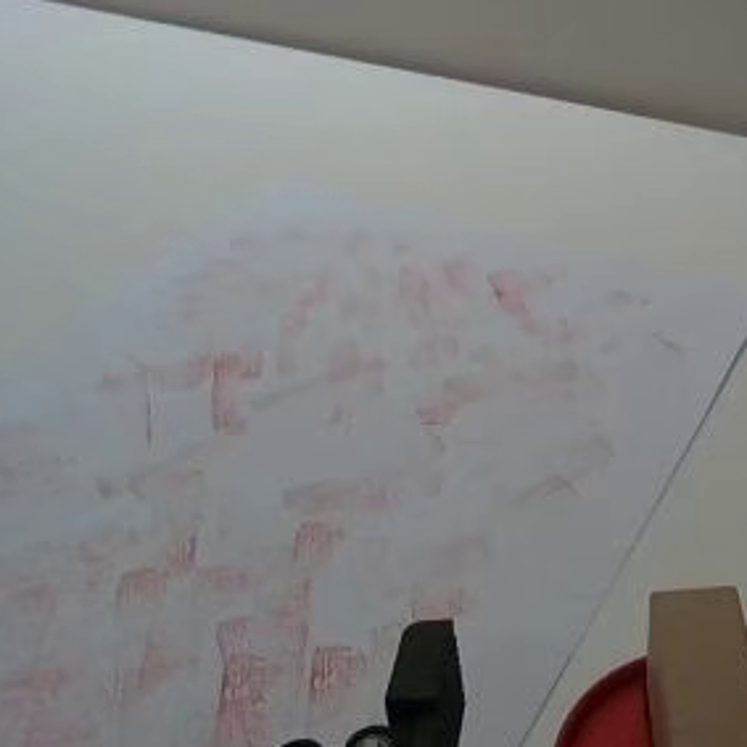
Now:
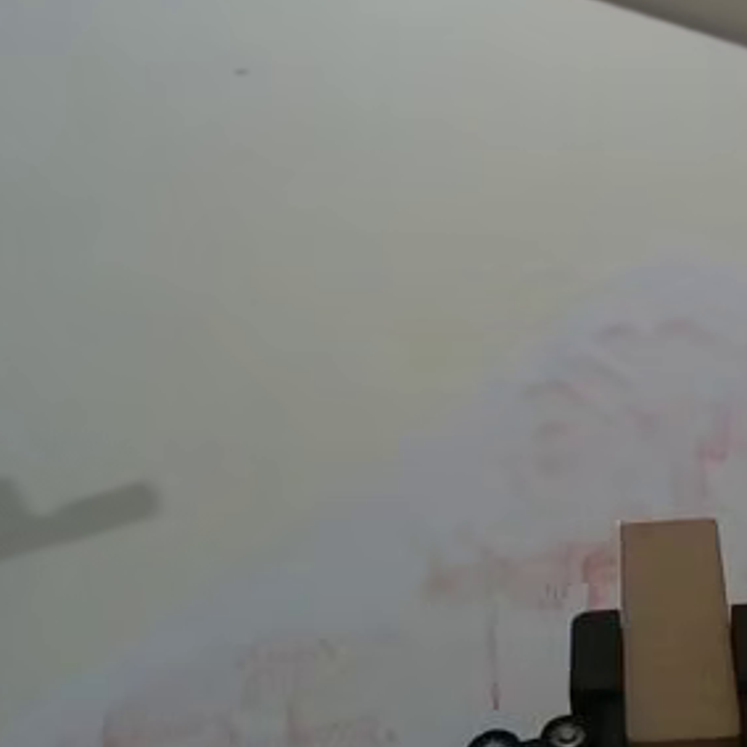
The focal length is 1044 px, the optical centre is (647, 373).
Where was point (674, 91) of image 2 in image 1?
[300, 94]
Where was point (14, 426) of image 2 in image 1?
out of view
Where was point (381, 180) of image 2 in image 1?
[59, 171]
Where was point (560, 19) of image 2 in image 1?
[210, 55]
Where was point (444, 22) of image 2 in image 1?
[111, 64]
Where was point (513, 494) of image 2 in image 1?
[163, 335]
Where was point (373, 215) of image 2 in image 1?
[53, 192]
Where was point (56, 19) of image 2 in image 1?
out of view
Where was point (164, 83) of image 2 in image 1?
out of view
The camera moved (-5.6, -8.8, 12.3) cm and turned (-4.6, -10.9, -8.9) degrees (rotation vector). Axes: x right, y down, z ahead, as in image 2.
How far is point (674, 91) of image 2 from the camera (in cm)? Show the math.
Match in image 1: (300, 94)
Lens distortion: small
With the camera's turn undone = (300, 94) rotated by (4.6, 10.9, 8.9) degrees = (555, -20)
Shift in x = 555 − 674 = -119 px
Pixels from centre = 555 − 647 = -92 px
Depth = (focal length × move right − pixels from centre × move ahead) / shift = (1044 × (-5.6) − (-92) × 12.3) / (-119) = (-5846.4 − (-1131.6)) / (-119) = -4714.8 / (-119) = 39.6 cm
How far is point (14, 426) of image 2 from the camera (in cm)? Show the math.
Match in image 1: out of view, so can't triangulate
Depth ≈ 24.4 cm
